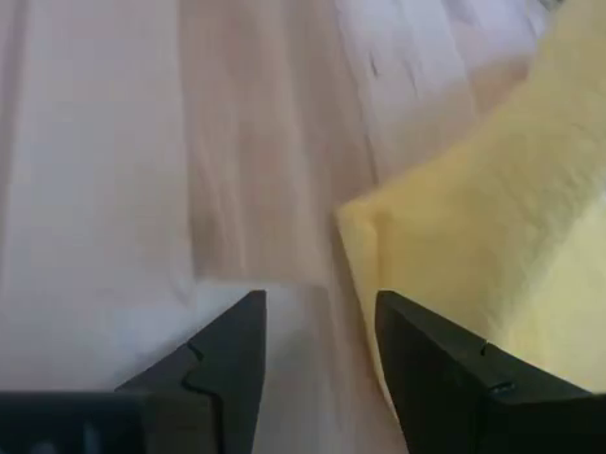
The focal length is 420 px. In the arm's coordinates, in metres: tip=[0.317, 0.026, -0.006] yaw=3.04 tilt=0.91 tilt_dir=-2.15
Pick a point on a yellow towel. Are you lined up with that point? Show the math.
Yellow towel: pixel (483, 235)
Where the gripper would land if it went straight down: (289, 317)
Error right in the picture ~ 0.043 m
Error up in the picture ~ 0.021 m
Picture right, in the arm's axes = (cos(yaw), sin(yaw)) = (cos(3.04), sin(3.04)) = (-0.995, 0.101)
Picture up, in the arm's axes = (-sin(yaw), cos(yaw)) = (-0.101, -0.995)
Move = error right * picture right + error up * picture up = 0.043 * (-0.995, 0.101) + 0.021 * (-0.101, -0.995) = (-0.045, -0.017) m
Goal = tip + move = (0.317, 0.026) + (-0.045, -0.017) = (0.272, 0.009) m
Length of the move = sqrt((-0.045)**2 + (-0.017)**2) = 0.048 m
Lined up (within 0.02 m)? 0.048 >= 0.02, so no
